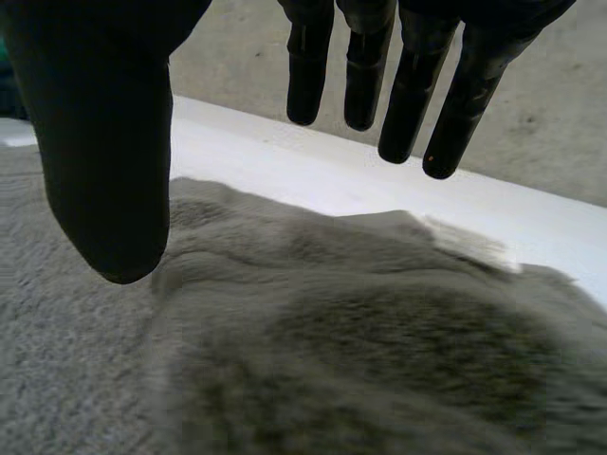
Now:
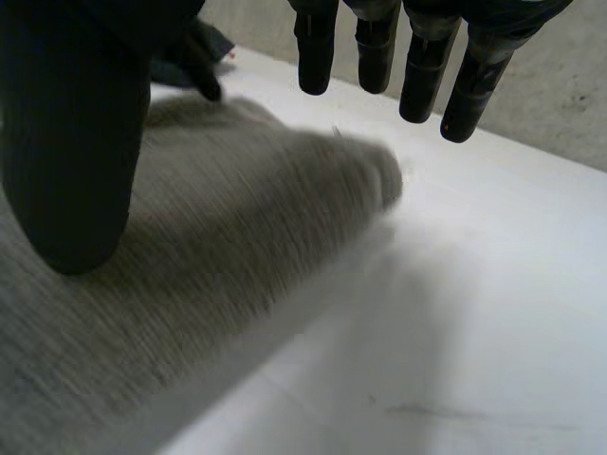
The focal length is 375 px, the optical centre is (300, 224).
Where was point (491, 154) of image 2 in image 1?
[440, 184]
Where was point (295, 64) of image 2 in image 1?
[231, 107]
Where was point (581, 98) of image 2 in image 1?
[529, 120]
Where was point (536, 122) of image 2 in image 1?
[486, 149]
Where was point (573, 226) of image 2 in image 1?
[543, 259]
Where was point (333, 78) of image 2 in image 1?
[271, 118]
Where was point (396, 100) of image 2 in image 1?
[338, 137]
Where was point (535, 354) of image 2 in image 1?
out of view
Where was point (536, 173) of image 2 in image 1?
[492, 202]
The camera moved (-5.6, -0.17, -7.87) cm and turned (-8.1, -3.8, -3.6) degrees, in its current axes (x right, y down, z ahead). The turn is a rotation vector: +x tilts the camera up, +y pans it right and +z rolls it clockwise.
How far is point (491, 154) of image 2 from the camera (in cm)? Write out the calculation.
In image 1: (440, 184)
Lens distortion: small
Without the rotation = (440, 184) rotated by (8.1, 3.8, 3.6) degrees = (477, 138)
Shift in y = 138 - 154 = -16 px
Pixels from centre = 138 - 224 = -86 px
Depth = (focal length · move down - pixels from centre · move ahead) / shift = (375 · (-0.17) - (-86) · (-7.87)) / (-16) = (-63.75 - 676.82) / (-16) = -740.57 / (-16) = 46.3 cm
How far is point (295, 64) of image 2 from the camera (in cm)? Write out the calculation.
In image 1: (231, 107)
Lens distortion: small
Without the rotation = (231, 107) rotated by (8.1, 3.8, 3.6) degrees = (263, 44)
Shift in x = 263 - 295 = -32 px
Pixels from centre = 263 - 300 = -37 px
Depth = (focal length · move right - pixels from centre · move ahead) / shift = (375 · (-5.6) - (-37) · (-7.87)) / (-32) = (-2100 - 291.19) / (-32) = -2391.19 / (-32) = 74.7 cm
